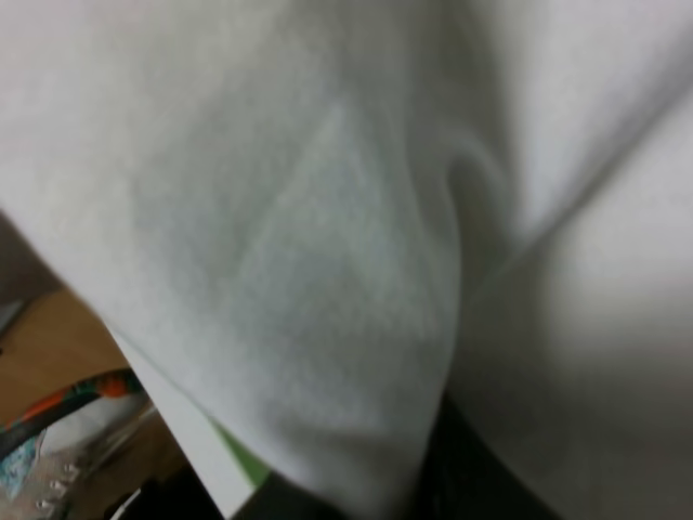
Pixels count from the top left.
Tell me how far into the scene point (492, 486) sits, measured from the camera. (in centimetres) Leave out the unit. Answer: 9
